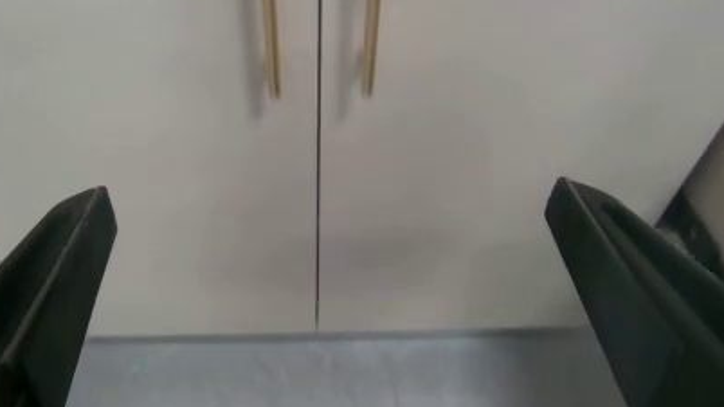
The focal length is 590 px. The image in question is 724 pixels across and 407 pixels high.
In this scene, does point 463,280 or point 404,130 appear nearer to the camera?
point 404,130

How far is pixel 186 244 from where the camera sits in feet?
2.163

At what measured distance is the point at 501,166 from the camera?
24.90 inches

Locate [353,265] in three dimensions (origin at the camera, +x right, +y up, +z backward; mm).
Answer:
(-12, -77, -729)

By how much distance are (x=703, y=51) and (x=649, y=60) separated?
0.147ft

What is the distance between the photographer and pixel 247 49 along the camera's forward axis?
485mm

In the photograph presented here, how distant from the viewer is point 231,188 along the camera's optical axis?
0.603 meters

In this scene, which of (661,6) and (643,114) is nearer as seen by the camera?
(661,6)

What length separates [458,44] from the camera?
20.16 inches

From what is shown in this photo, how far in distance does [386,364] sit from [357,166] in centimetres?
42.9

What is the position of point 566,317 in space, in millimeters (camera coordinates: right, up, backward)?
(289, -165, -877)

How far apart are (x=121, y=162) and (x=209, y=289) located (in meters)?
0.230

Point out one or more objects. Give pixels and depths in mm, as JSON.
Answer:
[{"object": "cupboard doors", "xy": [438, 168], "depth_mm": 623}]

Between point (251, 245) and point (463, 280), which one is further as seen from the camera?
point (463, 280)

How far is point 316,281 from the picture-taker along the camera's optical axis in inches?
29.39

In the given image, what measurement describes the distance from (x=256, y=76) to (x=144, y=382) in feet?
1.824

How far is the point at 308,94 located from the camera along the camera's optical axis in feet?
1.736

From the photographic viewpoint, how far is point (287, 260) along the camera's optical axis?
2.319 feet
